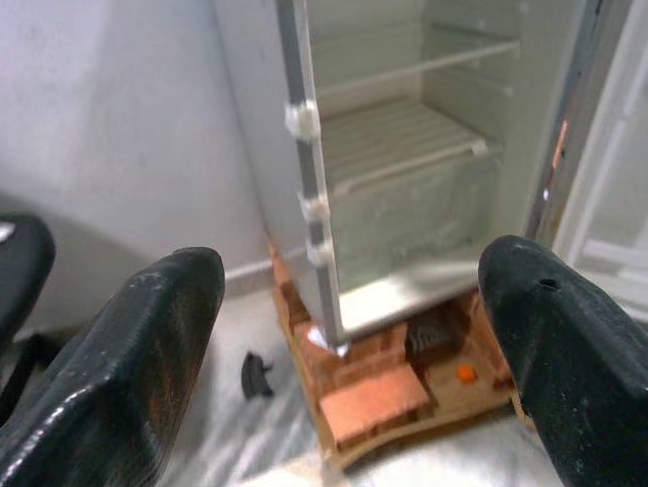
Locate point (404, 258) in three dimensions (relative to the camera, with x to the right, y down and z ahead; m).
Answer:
(0.167, 0.033, 0.855)

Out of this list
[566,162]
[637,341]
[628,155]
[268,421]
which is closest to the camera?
[637,341]

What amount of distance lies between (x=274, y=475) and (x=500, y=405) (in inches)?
19.02

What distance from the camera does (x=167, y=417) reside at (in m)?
0.07

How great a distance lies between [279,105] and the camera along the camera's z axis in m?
0.52

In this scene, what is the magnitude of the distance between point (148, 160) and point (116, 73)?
0.608ft

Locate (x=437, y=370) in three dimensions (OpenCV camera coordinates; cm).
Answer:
(26.2, 29.4, 94.8)

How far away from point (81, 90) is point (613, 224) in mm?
979

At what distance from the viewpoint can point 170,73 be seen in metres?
0.84

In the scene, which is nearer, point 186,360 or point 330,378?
point 186,360

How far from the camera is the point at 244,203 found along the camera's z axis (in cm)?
104.3

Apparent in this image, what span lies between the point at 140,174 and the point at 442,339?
80.7 cm

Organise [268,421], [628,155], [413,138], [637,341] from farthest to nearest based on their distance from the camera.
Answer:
[268,421] → [413,138] → [628,155] → [637,341]

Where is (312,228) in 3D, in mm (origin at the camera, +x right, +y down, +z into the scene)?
(-17, -22, 595)

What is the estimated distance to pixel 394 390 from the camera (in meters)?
0.86

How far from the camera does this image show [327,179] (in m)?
0.69

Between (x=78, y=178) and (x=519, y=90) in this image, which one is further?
(x=78, y=178)

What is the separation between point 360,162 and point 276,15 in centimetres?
33.8

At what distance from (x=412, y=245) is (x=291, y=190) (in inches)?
13.28

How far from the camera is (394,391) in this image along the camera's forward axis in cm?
85.9

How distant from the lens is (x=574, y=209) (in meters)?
0.65

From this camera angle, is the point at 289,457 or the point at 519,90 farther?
the point at 289,457

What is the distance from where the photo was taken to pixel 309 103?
0.49m
